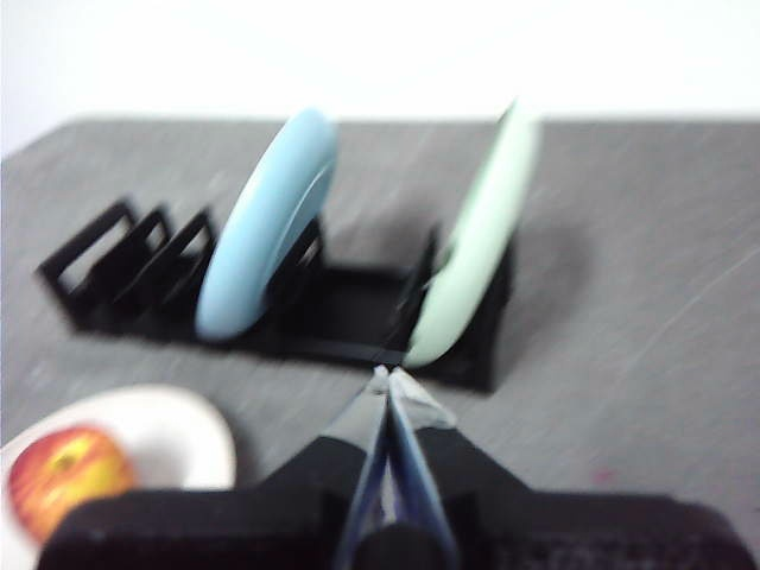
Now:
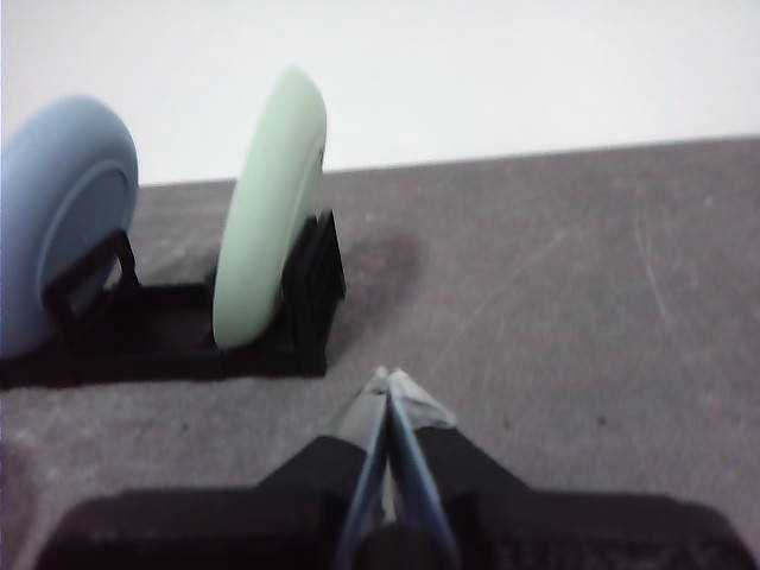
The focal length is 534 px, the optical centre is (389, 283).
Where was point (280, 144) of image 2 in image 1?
[499, 214]
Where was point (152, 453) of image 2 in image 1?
hidden
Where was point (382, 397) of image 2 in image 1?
on the gripper
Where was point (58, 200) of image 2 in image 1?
[287, 220]
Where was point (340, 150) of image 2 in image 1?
[510, 97]
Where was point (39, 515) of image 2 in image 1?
hidden
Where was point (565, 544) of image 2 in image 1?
on the gripper
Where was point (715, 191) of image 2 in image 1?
out of view
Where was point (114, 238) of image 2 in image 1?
[313, 222]
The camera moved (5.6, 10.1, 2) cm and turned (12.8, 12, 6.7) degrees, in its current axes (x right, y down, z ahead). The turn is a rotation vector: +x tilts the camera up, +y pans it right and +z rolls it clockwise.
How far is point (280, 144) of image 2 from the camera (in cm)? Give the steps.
In image 1: (499, 214)
Lens distortion: small
Without the rotation = (499, 214) rotated by (-12.8, -12, -6.7) degrees = (384, 329)
Shift in y = 329 - 144 = 185 px
Pixels from centre = 329 - 283 = 46 px
Depth = (focal length * move down - pixels from centre * move ahead) / shift = (534 * 10.1 - 46 * 2) / 185 = (5393.4 - 92) / 185 = 5301.4 / 185 = 28.7 cm
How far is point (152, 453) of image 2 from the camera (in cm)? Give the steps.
In image 1: hidden, so can't triangulate
Depth: about 32.2 cm
